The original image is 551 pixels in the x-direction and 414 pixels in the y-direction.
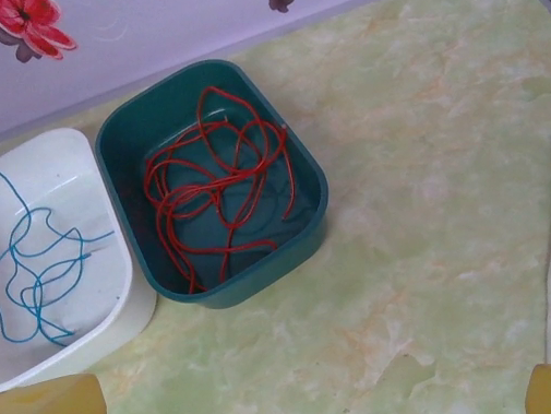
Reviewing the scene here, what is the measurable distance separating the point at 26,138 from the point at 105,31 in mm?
173

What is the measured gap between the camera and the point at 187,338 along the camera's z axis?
14.82 inches

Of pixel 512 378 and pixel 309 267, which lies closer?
pixel 512 378

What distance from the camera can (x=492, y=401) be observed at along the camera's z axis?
28.7 centimetres

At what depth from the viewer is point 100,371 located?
1.257 ft

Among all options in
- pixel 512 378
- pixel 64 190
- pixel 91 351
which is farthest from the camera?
pixel 64 190

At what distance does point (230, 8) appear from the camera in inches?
21.34

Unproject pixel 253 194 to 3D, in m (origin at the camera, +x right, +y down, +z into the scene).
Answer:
(-0.021, -0.012, 0.426)

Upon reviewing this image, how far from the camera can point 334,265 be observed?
37.1 cm

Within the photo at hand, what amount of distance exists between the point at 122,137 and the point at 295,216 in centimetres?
20.2

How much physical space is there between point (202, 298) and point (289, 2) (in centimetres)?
40.9

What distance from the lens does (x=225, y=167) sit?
44.6 cm

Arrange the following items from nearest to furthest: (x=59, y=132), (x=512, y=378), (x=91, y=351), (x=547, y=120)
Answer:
(x=512, y=378), (x=91, y=351), (x=547, y=120), (x=59, y=132)

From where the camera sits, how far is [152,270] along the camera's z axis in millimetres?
346

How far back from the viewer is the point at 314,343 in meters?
0.34

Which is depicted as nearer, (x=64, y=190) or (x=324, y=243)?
(x=324, y=243)

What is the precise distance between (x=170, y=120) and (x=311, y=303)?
0.843ft

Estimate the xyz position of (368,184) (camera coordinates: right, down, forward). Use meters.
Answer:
(0.089, -0.022, 0.402)

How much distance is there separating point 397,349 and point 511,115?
250mm

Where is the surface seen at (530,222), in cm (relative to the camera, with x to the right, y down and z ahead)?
(21.5, 1.3, 34.1)

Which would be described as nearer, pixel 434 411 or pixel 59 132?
pixel 434 411

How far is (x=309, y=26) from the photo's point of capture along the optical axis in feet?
1.75

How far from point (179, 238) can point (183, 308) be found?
7.1cm
